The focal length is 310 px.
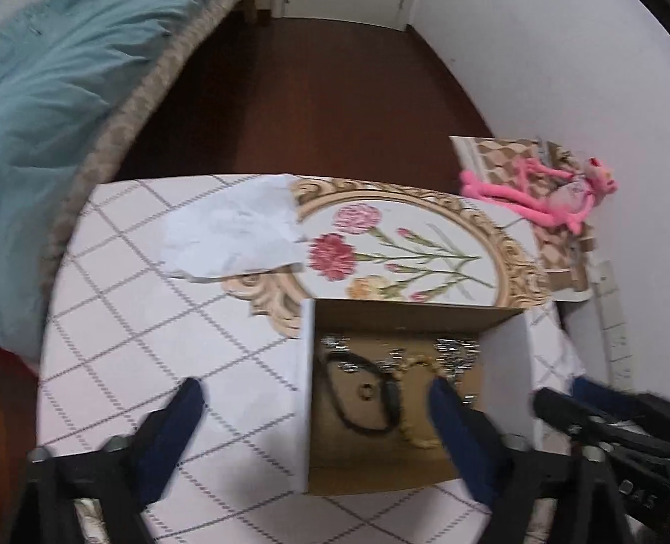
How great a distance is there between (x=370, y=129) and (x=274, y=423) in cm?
108.9

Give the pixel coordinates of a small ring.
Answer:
(366, 391)

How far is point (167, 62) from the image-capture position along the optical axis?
45.0 cm

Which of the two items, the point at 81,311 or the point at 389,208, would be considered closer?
the point at 81,311

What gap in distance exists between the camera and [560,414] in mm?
118

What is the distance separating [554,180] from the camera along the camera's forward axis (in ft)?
2.282

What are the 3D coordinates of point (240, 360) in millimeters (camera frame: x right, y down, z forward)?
(-76, 72, 232)

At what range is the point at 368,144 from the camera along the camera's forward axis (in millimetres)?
1023

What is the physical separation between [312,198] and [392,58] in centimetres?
164.4

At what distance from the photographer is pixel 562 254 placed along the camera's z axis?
66.6cm

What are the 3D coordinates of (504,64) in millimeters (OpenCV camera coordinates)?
(709, -864, 896)

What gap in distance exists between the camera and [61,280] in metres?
0.225

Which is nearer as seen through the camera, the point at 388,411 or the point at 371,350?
the point at 388,411

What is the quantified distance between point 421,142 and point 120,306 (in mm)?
1145

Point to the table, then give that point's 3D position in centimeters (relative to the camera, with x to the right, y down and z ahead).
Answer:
(139, 330), at (-17.1, 4.9, 22.5)

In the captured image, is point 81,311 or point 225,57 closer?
point 81,311

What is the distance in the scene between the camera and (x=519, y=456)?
0.063 meters

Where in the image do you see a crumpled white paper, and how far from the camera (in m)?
(233, 236), 0.268 m

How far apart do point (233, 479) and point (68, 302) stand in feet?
0.770

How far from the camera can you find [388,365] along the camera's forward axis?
9.66 inches
